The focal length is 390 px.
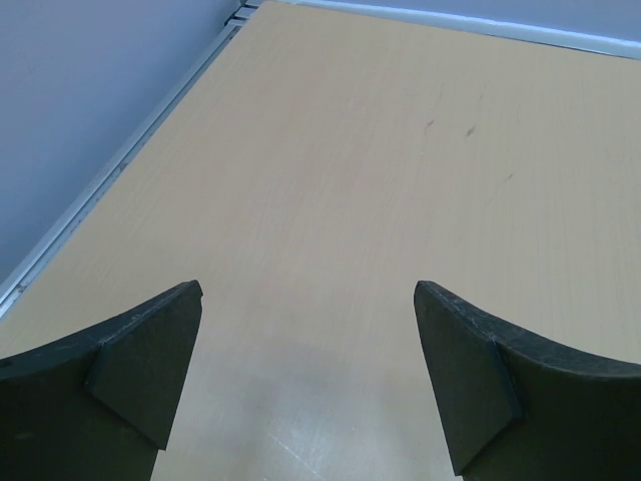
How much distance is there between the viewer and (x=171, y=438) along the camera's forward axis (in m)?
0.20

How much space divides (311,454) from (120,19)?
36.0cm

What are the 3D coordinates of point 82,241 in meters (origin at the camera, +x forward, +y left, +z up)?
(0.268, 0.166, 0.004)

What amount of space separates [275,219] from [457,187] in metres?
0.14

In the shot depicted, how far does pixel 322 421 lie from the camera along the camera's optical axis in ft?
0.67

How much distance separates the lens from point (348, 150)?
31.5 cm

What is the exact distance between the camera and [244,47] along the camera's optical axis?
1.316ft

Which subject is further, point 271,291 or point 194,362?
point 271,291

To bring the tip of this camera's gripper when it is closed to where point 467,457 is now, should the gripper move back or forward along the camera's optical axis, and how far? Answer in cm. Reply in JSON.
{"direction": "back", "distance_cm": 4.9}

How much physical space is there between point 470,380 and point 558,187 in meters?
0.25

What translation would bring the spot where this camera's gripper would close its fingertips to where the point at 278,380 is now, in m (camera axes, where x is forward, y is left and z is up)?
(0.065, 0.018, -0.057)

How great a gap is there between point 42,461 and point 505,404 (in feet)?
0.29

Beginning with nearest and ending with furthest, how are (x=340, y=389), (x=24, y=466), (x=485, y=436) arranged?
1. (x=24, y=466)
2. (x=485, y=436)
3. (x=340, y=389)

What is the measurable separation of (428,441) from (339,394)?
0.05 meters

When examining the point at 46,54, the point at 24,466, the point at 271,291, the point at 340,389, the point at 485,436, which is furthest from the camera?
the point at 46,54

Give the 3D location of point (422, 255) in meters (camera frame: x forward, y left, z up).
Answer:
(0.260, -0.066, -0.006)

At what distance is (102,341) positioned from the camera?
0.09 metres

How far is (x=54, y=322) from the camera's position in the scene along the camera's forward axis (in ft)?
0.77

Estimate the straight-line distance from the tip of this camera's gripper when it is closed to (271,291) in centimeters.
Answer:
10.0

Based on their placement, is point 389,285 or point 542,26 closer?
point 389,285

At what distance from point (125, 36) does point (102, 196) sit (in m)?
0.15

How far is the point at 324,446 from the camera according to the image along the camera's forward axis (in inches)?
7.74

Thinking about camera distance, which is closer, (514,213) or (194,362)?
(194,362)

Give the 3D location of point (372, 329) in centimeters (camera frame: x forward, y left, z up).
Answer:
(23.1, -2.9, -4.9)

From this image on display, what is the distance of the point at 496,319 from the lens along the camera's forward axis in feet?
0.34

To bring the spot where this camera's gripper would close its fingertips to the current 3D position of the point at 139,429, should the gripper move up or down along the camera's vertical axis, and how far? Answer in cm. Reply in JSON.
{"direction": "down", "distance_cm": 3.1}

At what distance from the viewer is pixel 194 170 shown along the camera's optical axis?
0.30 meters
